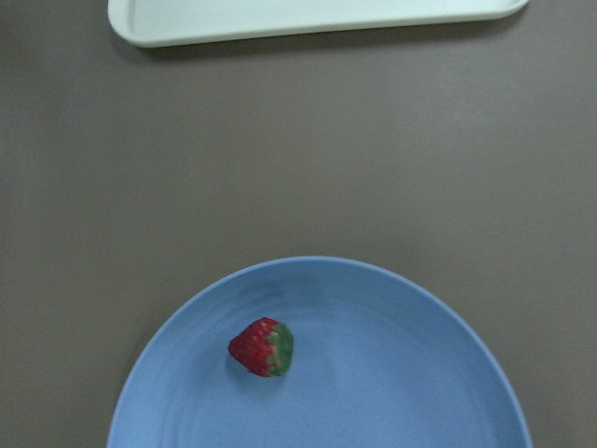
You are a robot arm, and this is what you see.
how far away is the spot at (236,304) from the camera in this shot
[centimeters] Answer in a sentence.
From the lens, the spot at (236,304) is about 25.6 centimeters away.
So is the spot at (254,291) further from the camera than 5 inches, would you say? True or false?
True
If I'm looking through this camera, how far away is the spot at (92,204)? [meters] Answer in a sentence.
Measured from the camera, the spot at (92,204) is 0.301 meters away.
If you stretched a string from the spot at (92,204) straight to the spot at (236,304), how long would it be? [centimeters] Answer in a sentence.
The Euclidean distance from the spot at (92,204) to the spot at (236,304) measures 13.1 centimeters.
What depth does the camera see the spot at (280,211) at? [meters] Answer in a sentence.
In this image, the depth of the spot at (280,211) is roughly 0.284 meters.
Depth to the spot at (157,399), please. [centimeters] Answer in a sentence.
The camera is separated from the spot at (157,399) by 24.9 centimeters.
